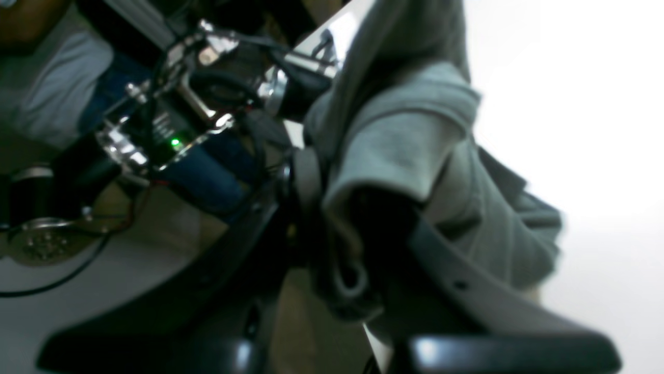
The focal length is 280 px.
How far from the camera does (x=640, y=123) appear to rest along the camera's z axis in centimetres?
24.0

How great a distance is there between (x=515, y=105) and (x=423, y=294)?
31.6cm

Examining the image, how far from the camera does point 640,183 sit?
0.22 meters

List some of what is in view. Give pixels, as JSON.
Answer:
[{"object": "small green light", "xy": [176, 141]}]

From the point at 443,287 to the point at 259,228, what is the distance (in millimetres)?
48

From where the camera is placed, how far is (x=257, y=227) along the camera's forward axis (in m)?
0.08

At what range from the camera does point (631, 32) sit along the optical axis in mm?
275

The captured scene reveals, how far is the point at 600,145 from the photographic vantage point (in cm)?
24.8

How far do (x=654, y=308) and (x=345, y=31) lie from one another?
0.52 metres

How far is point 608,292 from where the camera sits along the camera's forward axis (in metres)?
0.20

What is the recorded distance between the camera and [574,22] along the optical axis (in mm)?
310

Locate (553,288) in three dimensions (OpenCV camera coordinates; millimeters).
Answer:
(173, 79, 221)

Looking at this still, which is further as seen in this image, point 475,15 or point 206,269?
point 475,15

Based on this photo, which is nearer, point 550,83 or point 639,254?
point 639,254

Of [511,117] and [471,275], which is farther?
[511,117]

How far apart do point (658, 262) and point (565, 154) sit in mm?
105

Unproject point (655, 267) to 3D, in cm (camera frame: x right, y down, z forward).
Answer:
(22.9, 5.7, 19.7)

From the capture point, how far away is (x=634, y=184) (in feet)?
0.74
